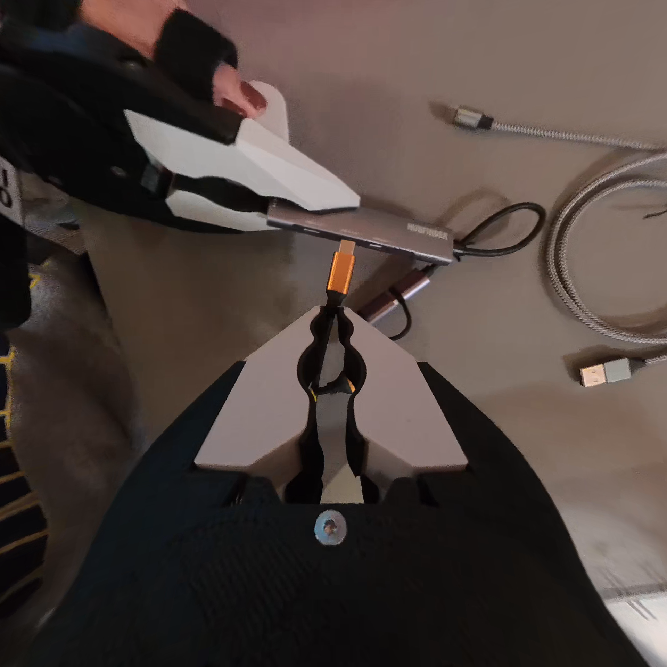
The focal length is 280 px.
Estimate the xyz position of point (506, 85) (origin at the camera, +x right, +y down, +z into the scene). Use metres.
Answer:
(0.111, -0.159, 0.179)

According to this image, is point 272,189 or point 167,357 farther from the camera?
point 167,357

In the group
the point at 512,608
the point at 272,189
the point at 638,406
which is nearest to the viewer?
the point at 512,608

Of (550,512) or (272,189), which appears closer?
(550,512)

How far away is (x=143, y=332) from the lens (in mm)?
211

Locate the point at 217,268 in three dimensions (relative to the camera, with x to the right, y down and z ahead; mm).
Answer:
(-84, -47, 204)

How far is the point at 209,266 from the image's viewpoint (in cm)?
20.4

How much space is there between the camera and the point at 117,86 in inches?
3.81

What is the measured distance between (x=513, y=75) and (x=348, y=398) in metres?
0.234

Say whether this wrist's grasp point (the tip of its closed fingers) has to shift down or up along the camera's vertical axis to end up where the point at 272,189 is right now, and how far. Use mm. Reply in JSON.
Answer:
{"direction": "up", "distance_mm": 54}

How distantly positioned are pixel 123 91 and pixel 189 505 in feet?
0.441

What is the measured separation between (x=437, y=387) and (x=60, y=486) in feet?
0.969

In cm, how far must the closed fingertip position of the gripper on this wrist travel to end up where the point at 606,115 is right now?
20.8

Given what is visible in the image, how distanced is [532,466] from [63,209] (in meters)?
0.399

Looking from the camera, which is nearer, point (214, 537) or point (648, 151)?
point (214, 537)

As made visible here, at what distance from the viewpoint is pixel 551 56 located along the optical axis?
17.6cm

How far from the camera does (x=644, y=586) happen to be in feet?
0.554

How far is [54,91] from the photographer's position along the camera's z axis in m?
0.098

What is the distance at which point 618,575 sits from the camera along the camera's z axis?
0.171 m

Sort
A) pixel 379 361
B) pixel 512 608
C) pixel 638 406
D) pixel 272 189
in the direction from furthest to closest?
1. pixel 638 406
2. pixel 272 189
3. pixel 379 361
4. pixel 512 608

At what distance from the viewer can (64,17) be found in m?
0.104

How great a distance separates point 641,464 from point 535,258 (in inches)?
5.51

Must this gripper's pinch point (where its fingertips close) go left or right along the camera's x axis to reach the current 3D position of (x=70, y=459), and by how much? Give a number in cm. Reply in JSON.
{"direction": "left", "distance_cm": 21.2}

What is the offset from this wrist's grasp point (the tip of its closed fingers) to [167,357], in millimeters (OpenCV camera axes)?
(-124, 32, 56)

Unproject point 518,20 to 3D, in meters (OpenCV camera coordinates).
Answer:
(0.118, -0.199, 0.178)

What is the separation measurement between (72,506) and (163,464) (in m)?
0.258

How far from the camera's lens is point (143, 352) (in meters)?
0.211
